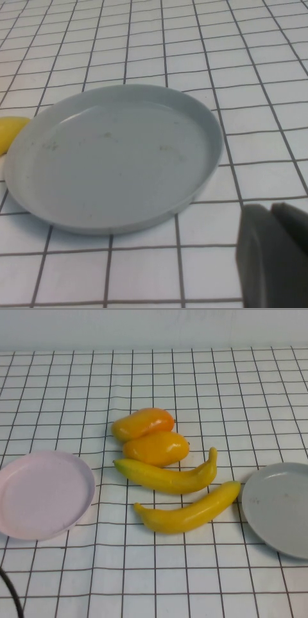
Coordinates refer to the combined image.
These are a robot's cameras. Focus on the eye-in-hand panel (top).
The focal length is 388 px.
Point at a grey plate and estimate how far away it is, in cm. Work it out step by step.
Location: (112, 158)
Opposite edges: (3, 168), (221, 151)
Span in the image = sqrt((221 - 3)^2 + (168 - 151)^2) = 219 px
Real span ≈ 18.9 cm
Distance = focal length * real span / span in the image = 388 * 18.9 / 219 = 33.5 cm
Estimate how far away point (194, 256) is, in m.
0.268
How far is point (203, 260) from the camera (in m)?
0.264
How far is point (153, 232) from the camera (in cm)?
28.9
